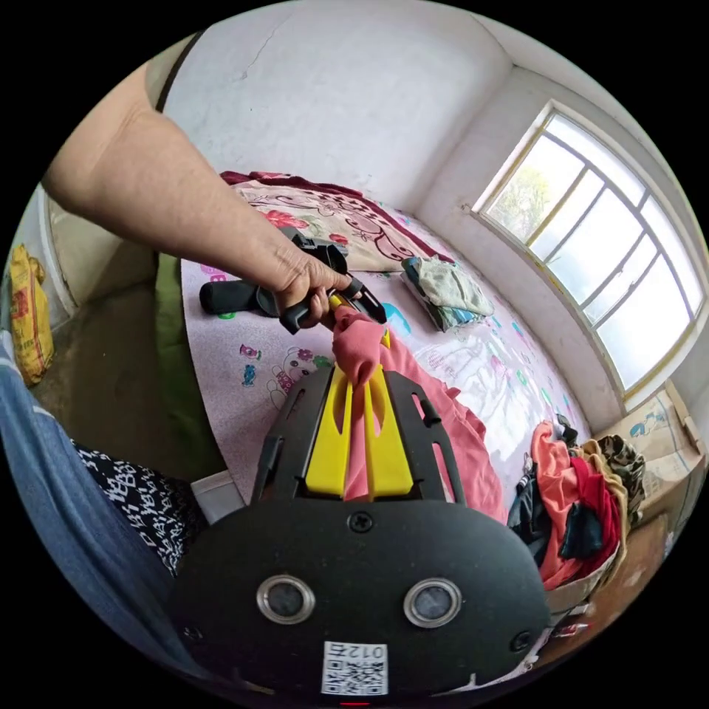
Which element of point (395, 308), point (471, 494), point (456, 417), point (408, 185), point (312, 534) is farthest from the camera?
point (408, 185)

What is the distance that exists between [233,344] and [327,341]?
229 millimetres

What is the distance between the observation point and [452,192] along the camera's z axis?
1.832m

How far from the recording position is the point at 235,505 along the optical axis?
0.263m

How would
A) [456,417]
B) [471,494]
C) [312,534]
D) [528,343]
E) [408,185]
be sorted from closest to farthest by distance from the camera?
[312,534], [471,494], [456,417], [528,343], [408,185]

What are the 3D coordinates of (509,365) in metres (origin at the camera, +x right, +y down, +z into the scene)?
(0.860, 0.027, 0.974)

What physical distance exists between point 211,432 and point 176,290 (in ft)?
1.308

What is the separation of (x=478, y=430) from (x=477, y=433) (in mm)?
45

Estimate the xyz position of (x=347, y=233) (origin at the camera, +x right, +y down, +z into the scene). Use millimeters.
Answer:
(-39, -629, 923)

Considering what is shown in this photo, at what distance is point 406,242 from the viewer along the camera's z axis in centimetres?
125.9

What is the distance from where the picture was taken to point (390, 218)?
152.7 cm

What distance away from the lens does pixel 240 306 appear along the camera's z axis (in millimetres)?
463

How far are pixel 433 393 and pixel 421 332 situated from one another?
0.316 m

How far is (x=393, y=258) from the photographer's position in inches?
37.76

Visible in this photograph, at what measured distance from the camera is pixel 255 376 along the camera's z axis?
0.403 m

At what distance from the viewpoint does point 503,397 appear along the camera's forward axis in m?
0.761

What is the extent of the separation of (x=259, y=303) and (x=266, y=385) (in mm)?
208

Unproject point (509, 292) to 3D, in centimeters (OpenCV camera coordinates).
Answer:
(172.1, -75.0, 186.3)

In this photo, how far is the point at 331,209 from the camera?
3.582 feet

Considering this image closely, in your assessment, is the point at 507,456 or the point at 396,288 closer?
the point at 507,456

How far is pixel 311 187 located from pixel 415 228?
1168 millimetres

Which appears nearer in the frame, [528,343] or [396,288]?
[396,288]

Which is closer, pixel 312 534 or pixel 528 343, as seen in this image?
pixel 312 534
